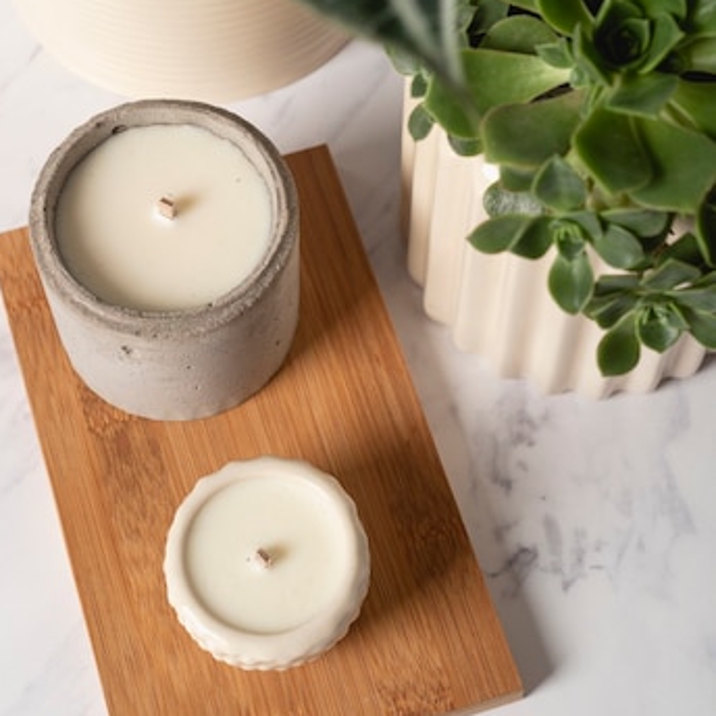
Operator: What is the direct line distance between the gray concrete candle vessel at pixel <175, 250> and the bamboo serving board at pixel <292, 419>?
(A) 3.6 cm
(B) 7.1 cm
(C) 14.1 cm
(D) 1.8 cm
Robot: (B)
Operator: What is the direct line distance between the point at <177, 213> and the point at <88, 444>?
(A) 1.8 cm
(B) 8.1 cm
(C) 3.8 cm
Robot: (B)
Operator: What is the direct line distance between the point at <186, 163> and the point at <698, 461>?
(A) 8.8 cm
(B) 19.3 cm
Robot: (B)
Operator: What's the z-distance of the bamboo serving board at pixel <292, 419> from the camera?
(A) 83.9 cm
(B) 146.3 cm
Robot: (A)
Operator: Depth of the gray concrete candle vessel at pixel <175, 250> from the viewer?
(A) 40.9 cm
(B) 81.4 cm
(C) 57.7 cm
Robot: (B)
